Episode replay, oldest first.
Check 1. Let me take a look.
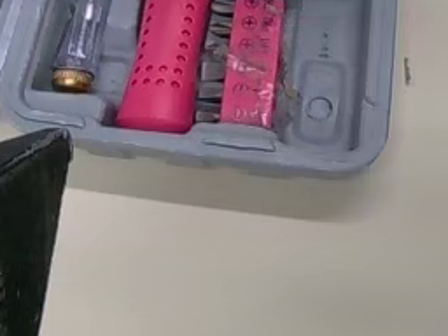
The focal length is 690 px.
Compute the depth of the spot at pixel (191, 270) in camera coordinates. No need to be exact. The depth is 21 cm.
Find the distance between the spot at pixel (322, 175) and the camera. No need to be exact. Roughly 20 cm.
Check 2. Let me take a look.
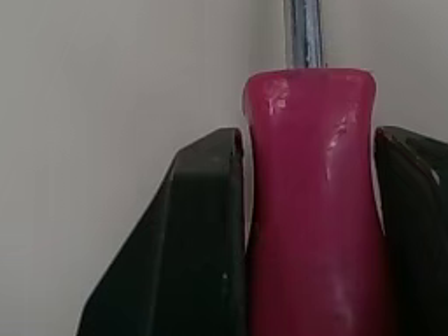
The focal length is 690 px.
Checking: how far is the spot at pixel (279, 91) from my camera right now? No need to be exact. Its depth is about 9 cm.
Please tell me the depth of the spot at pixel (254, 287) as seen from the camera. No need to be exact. It's roughly 8 cm from the lens.
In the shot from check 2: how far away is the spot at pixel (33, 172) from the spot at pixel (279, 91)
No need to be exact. Best guess: 4 cm.
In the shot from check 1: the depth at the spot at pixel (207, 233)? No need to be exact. Roughly 21 cm.
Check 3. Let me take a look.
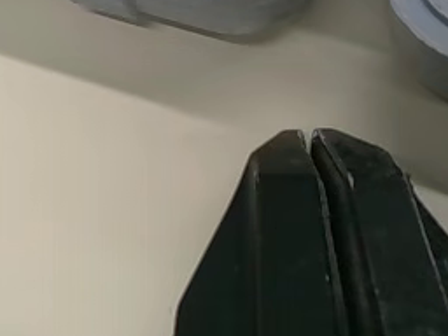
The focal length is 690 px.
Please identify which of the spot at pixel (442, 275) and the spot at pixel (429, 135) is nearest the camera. The spot at pixel (442, 275) is closest.
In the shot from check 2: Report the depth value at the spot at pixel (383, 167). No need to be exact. Estimated at 9 cm.
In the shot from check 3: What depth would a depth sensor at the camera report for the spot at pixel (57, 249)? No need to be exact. Depth: 10 cm.
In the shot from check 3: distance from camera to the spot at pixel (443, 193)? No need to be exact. Estimated at 10 cm.
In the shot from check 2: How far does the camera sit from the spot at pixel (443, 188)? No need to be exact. That's 7 cm.
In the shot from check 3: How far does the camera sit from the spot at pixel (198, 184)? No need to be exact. About 10 cm from the camera.
